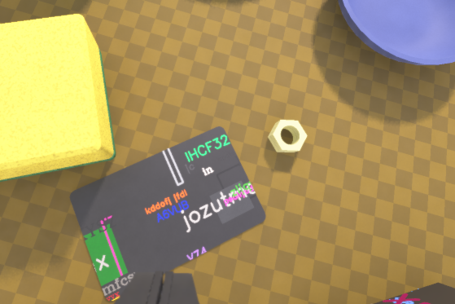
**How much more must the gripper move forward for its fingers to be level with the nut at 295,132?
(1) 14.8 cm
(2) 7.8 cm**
2

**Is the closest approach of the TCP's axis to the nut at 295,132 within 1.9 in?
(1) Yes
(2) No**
2

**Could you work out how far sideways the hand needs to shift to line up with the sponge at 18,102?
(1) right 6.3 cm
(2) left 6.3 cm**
2

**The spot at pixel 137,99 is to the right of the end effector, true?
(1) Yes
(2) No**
2

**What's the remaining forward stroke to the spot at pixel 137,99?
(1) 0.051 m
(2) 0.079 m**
2

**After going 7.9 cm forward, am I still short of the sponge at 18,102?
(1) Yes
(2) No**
2

